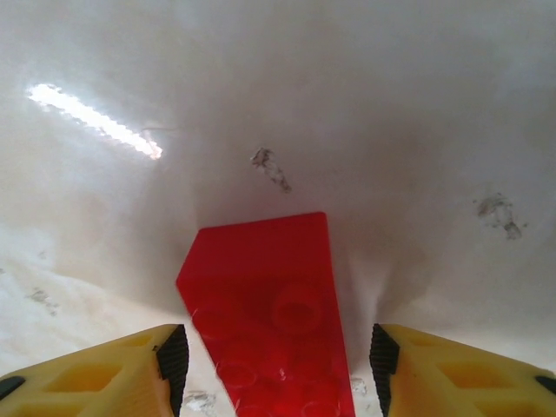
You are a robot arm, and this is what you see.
camera range to the spot at <305, 299> - 67 millimeters
camera range to the spot at <550, 213> - 76 millimeters
camera range to the spot at <23, 386> - 61 millimeters
camera range to the spot at <349, 353> - 104 millimeters
